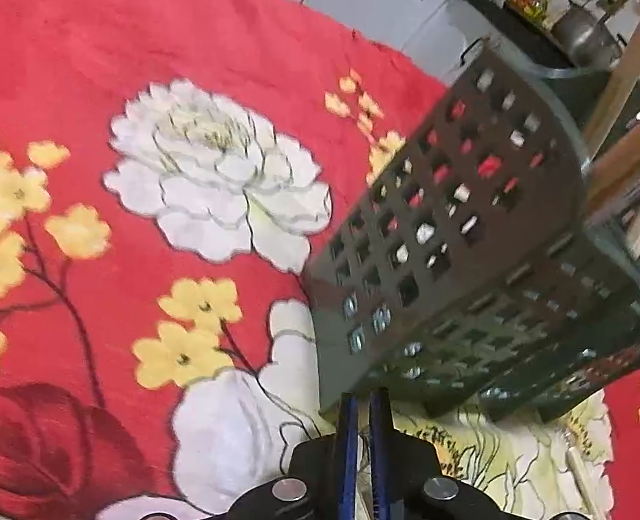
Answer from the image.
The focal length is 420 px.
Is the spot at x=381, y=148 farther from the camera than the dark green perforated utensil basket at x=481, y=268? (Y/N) Y
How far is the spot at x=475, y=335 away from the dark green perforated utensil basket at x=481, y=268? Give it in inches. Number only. 1.3
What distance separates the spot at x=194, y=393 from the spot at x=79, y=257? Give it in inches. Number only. 2.4
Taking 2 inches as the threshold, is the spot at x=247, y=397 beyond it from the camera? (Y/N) Y
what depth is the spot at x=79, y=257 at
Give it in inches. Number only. 5.0
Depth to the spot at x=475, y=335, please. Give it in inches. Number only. 5.0
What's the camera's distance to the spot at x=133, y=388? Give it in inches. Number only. 4.4
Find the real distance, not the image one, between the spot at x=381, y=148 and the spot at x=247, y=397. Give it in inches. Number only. 8.0
